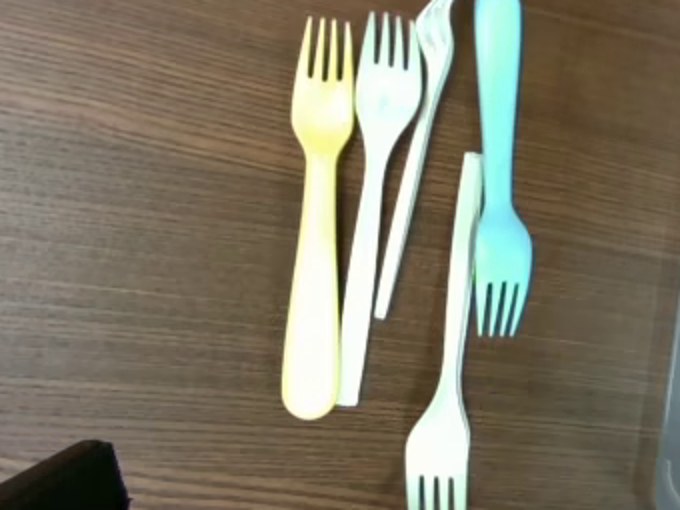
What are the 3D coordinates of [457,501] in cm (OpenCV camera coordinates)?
(4.8, 10.0, 26.1)

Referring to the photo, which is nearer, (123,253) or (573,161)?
(123,253)

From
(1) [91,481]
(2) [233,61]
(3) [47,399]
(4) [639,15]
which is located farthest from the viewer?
(4) [639,15]

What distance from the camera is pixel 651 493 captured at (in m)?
0.275

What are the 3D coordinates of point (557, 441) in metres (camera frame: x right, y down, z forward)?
(0.094, 0.081, 0.273)

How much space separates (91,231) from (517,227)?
0.553 ft

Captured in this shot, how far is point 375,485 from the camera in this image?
0.262m

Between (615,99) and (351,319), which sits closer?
(351,319)

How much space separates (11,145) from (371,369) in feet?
0.527

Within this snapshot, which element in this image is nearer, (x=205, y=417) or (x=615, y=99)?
(x=205, y=417)

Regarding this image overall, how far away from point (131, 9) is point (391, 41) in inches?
4.14

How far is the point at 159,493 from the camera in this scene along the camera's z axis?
0.829 ft

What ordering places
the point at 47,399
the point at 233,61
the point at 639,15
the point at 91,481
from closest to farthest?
1. the point at 91,481
2. the point at 47,399
3. the point at 233,61
4. the point at 639,15

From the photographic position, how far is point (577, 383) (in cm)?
27.6

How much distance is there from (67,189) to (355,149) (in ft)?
0.364

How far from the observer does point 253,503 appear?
256mm

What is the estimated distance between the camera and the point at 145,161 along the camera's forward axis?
26.5 cm

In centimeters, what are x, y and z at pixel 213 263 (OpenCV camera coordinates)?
(-4.8, 0.3, 26.3)

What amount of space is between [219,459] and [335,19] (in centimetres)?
18.6

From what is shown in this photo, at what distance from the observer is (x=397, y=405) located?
26.6cm

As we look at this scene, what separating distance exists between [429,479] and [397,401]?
0.110 ft

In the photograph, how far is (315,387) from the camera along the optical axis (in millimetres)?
257

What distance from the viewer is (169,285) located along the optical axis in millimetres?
261
